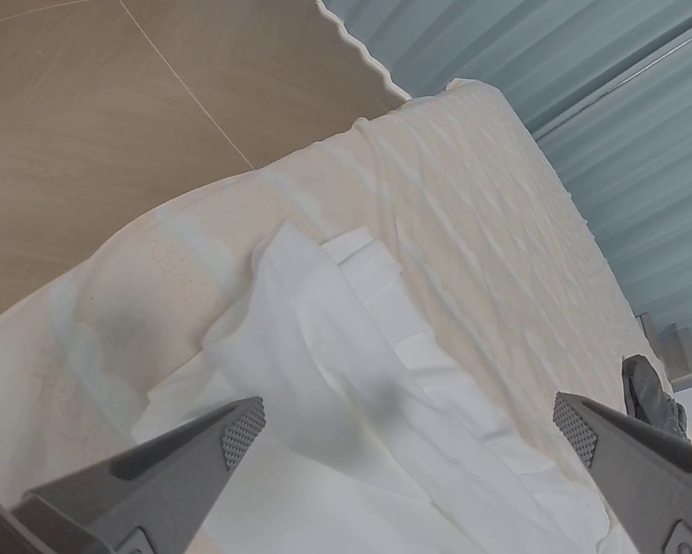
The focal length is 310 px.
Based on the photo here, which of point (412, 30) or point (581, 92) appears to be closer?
point (581, 92)

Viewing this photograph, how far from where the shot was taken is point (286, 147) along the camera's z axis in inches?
32.23

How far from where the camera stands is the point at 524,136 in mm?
844

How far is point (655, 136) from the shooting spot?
2.707 feet

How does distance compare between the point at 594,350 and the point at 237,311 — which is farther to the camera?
the point at 594,350

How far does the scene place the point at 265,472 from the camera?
12.7cm

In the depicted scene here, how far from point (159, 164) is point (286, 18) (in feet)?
3.264

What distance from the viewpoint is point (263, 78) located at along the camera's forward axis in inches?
33.99

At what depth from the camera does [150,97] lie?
0.618m

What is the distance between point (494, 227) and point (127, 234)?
39.8cm

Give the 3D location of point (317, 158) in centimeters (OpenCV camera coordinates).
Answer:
(-2.6, -10.0, 25.3)

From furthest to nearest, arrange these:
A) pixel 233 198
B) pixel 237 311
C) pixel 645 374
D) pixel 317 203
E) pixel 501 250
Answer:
pixel 645 374, pixel 501 250, pixel 317 203, pixel 233 198, pixel 237 311

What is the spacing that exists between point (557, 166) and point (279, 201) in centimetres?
147.7

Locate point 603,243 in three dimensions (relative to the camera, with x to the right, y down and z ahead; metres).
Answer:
(1.323, -0.155, 1.251)

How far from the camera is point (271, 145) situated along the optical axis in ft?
2.587

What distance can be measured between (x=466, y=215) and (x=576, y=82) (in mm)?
1242

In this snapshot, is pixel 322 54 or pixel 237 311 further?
pixel 322 54

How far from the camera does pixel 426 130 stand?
388 millimetres

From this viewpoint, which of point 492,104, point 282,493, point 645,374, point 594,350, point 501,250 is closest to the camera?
point 282,493

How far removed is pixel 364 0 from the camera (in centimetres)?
120.1

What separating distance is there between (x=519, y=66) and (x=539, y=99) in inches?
7.00

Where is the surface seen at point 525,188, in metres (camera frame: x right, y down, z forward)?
(0.378, -0.186, 0.568)

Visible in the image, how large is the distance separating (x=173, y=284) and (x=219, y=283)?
0.023 meters
